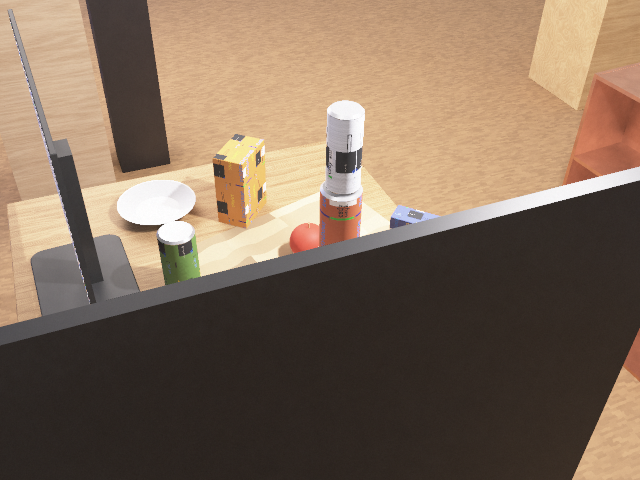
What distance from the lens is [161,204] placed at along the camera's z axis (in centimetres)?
144.3

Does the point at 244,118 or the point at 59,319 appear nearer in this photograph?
the point at 59,319

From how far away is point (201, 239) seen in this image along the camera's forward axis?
136.0 cm

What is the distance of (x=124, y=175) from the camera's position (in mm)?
2802

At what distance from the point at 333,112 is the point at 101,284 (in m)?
0.571

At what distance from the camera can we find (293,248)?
128.6 centimetres

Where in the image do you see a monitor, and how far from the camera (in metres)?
(61, 260), 1.288 metres

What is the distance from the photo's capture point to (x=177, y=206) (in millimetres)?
1438

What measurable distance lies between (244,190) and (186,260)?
8.34 inches

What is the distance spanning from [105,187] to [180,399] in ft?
3.211

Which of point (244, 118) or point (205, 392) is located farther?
point (244, 118)

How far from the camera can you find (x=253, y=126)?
123.29 inches

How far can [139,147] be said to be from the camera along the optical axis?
277.0 cm

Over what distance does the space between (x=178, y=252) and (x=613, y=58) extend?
8.912ft

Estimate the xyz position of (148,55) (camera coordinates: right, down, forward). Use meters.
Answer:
(-0.645, -0.694, 2.558)

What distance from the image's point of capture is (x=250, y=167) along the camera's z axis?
1331mm

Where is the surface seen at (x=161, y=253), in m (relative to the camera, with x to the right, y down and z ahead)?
(-0.277, 0.024, 1.186)

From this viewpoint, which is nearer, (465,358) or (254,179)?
(465,358)
